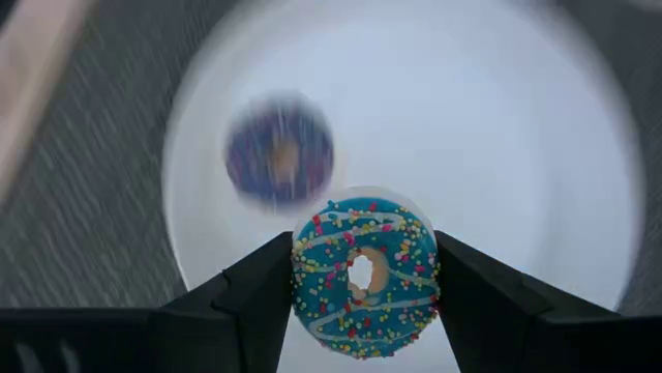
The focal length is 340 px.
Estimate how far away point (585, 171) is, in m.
0.152
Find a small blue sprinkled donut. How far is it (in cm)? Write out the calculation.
Position in the image: (364, 321)
Edge pixels: (293, 279), (437, 276)
Size in the image = sqrt((437 - 293)**2 + (279 - 276)**2) = 144 px
Real size ~ 3.9 cm
Distance from the camera = focal length * real size / size in the image = 340 * 3.9 / 144 = 9.2 cm
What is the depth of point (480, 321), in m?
0.072
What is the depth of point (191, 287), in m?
0.125
